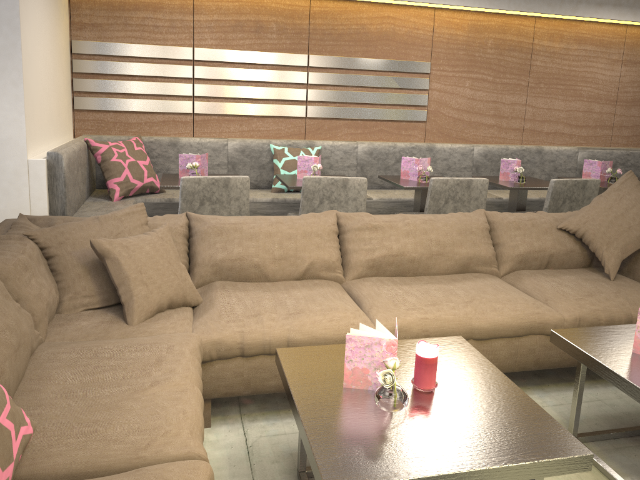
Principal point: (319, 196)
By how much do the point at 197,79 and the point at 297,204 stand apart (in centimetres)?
127

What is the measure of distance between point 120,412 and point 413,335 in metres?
1.11

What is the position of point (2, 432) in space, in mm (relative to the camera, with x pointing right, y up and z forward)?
(-651, -485, 1134)

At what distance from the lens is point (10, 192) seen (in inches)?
116

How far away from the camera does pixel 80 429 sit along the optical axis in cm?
133

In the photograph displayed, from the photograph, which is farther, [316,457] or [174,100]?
[174,100]

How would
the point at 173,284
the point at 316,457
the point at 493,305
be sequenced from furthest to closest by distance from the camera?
the point at 493,305, the point at 173,284, the point at 316,457

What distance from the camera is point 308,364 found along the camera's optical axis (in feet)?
5.52

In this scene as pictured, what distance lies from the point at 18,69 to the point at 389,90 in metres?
2.83

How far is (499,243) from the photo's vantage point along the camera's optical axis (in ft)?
9.04

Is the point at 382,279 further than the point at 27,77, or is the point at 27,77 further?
the point at 27,77

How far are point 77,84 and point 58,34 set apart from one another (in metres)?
0.49

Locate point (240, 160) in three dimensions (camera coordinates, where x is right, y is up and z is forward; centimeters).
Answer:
(-62, 28, 431)

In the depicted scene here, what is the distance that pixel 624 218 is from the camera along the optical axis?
268cm

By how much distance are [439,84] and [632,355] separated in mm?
3299

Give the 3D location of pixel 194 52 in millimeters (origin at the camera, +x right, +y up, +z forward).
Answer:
(-961, 1107, 4238)

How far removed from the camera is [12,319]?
1548mm

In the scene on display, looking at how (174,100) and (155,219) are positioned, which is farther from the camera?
(174,100)

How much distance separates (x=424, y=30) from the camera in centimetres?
466

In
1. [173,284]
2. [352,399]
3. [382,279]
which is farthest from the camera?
[382,279]

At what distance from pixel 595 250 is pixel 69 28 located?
147 inches

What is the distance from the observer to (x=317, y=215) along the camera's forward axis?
8.55 ft

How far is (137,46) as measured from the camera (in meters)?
4.13
